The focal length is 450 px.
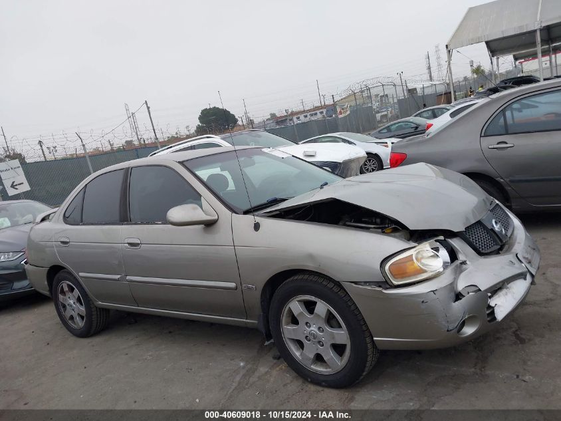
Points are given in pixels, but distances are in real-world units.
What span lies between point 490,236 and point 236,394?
189cm

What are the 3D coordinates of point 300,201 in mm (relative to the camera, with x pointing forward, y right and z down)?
(2947, 128, -61)

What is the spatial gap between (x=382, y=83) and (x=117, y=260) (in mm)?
24412

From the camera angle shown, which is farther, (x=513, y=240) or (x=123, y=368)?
(x=123, y=368)

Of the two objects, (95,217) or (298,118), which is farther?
(298,118)

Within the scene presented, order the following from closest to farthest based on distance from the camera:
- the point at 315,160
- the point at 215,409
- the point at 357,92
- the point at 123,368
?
the point at 215,409 → the point at 123,368 → the point at 315,160 → the point at 357,92

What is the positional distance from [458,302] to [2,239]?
238 inches

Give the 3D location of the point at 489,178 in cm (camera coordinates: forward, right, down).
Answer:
(490, 228, -35)

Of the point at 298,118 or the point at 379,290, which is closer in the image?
the point at 379,290

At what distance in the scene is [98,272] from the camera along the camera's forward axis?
13.0ft

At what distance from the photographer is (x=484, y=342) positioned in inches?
116

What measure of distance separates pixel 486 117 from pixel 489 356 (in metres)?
3.03

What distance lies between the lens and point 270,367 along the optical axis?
315 cm

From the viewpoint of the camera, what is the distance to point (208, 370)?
3299 millimetres

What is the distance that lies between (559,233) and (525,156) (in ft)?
2.89

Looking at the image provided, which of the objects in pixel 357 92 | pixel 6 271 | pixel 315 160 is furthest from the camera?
pixel 357 92

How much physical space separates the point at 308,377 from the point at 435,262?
1.07m

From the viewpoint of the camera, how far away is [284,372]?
305 cm

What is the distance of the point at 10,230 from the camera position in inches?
255

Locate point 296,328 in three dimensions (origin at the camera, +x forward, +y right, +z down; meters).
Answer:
(2.78, 0.10, 0.73)

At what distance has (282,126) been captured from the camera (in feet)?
80.4

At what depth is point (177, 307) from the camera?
11.5 feet

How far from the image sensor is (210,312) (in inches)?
130
